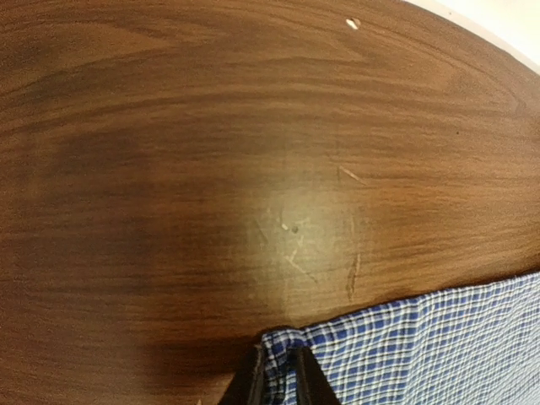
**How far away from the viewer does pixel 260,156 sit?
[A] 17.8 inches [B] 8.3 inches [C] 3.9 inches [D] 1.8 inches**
[C]

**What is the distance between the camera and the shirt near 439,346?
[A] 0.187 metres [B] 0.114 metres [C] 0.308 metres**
[B]

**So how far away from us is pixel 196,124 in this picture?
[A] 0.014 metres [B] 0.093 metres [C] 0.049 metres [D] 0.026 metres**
[B]

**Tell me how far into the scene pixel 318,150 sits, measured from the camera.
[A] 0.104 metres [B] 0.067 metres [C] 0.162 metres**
[A]

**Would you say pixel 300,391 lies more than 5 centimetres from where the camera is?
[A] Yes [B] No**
[A]

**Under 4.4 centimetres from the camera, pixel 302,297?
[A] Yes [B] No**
[B]

